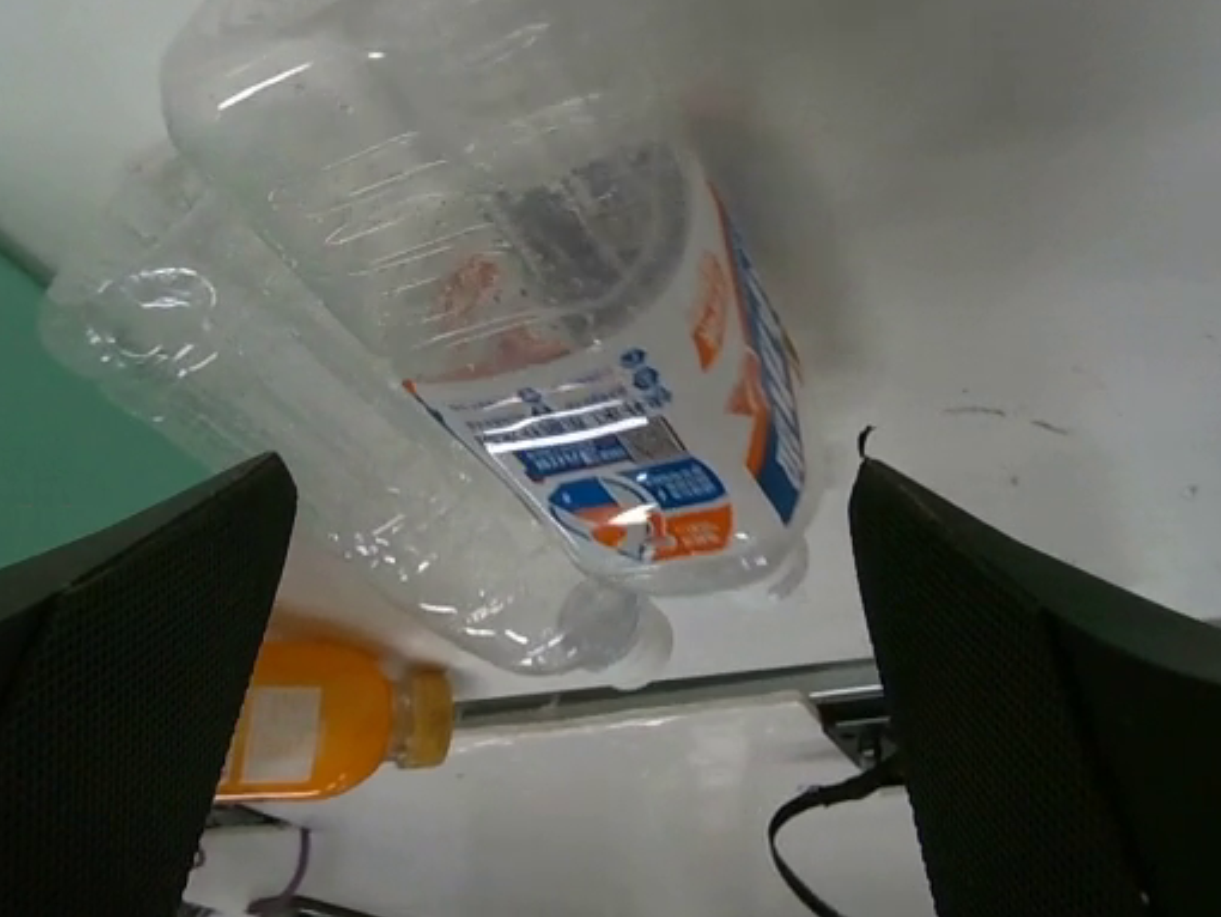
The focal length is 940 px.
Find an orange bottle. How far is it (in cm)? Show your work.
Pixel: (324, 714)
Edge pixels: (333, 642), (333, 796)
Size in pixels = 796 - 642 = 154 px
Actual size: about 6.1 cm
Depth = focal length * actual size / size in pixels = 940 * 6.1 / 154 = 37.2 cm
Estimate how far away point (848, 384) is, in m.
0.25
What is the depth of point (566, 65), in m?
0.19
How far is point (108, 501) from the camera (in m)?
0.25
